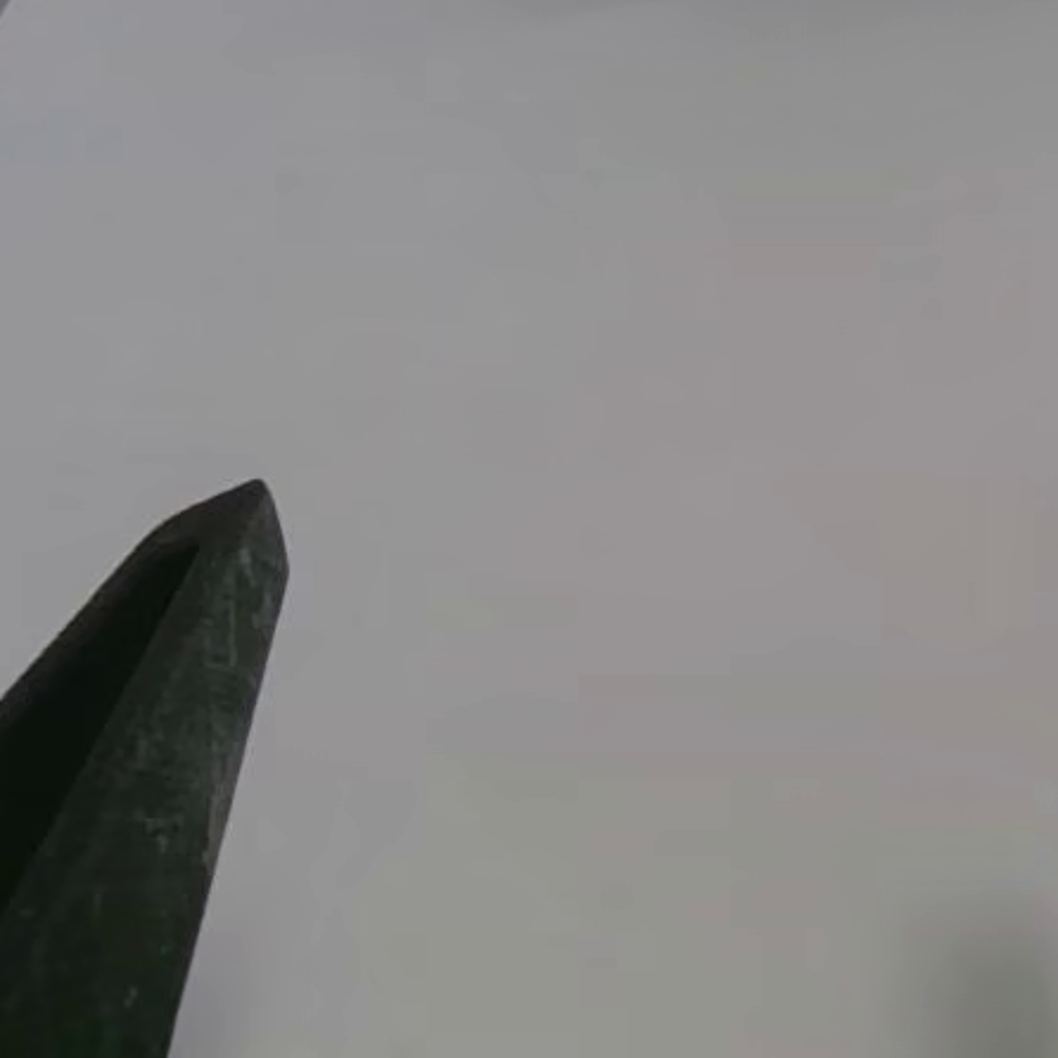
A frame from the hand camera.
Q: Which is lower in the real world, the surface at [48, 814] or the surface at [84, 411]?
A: The surface at [84, 411] is lower.
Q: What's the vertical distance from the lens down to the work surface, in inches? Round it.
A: The camera is at 7 inches.
